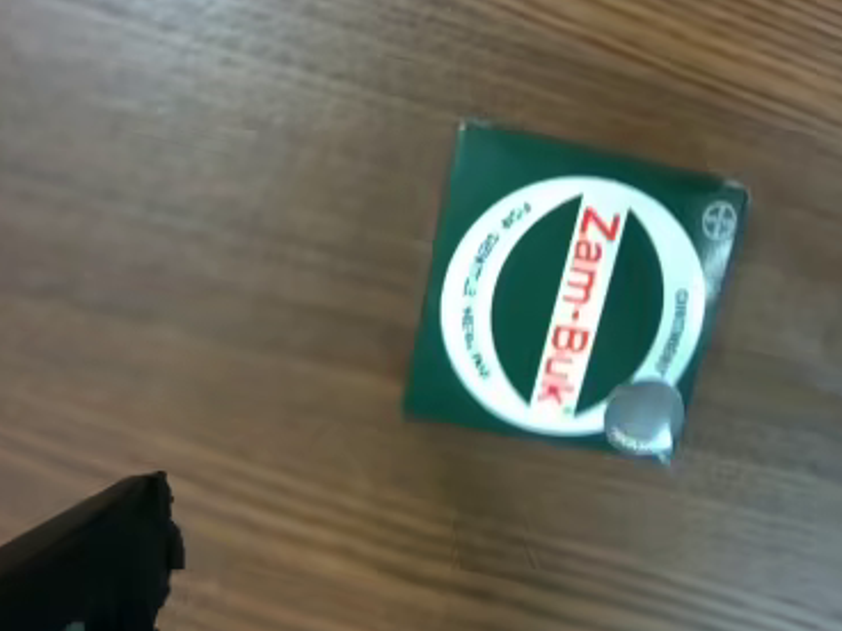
- the dark green ointment box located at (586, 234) L/R of the jaws: Right
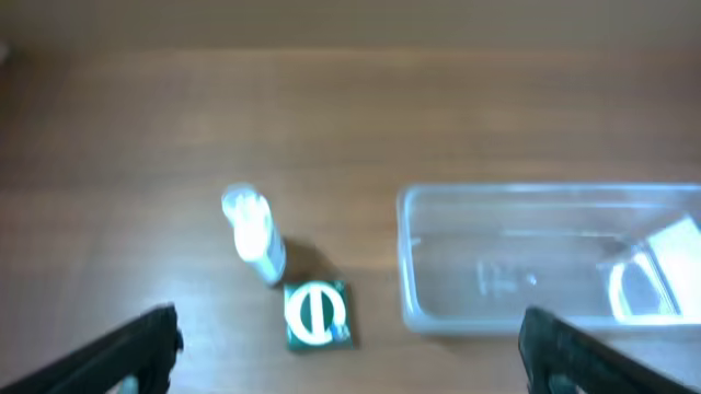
- the dark green ointment box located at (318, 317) L/R of the jaws: Left
